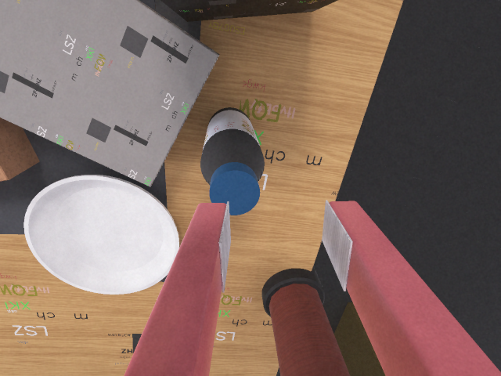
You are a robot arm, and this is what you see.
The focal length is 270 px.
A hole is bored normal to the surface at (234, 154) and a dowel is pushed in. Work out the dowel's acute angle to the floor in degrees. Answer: 20
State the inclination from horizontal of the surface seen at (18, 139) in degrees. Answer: 90
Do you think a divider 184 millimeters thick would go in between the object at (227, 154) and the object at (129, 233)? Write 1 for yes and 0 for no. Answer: 0
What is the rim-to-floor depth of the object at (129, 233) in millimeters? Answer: 18
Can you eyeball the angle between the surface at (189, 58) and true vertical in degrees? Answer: 90
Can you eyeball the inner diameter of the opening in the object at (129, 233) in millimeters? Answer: 158
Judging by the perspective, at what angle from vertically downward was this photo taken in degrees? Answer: 27
